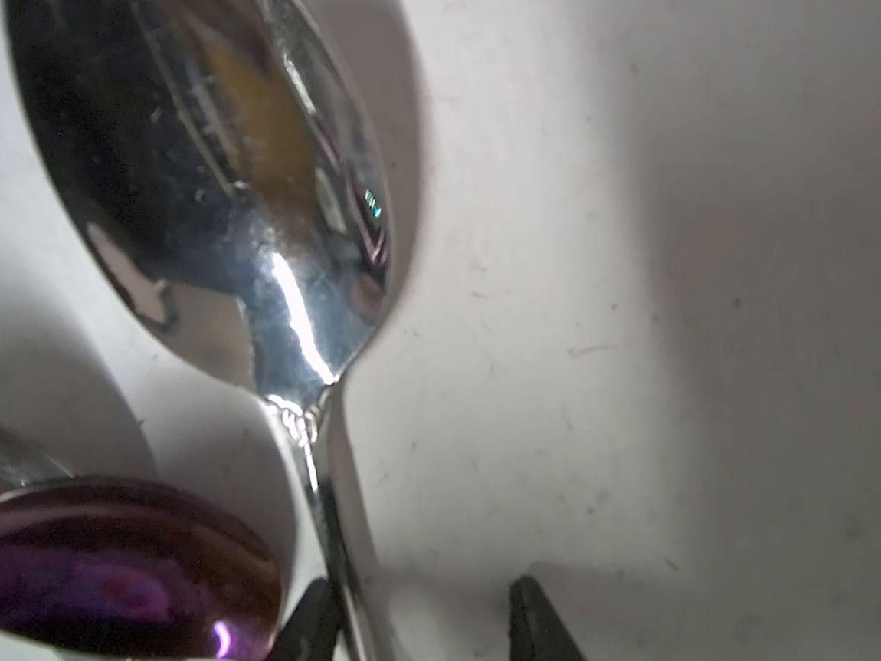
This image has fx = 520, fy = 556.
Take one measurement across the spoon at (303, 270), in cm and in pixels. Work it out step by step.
Actual size ~ 3.6 cm
Opposite edges: (166, 347), (387, 224)
Size in pixels = sqrt((387 - 166)**2 + (347 - 224)**2) = 253 px
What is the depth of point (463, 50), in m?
0.074
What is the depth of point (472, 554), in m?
0.093
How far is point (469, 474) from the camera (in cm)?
9.0
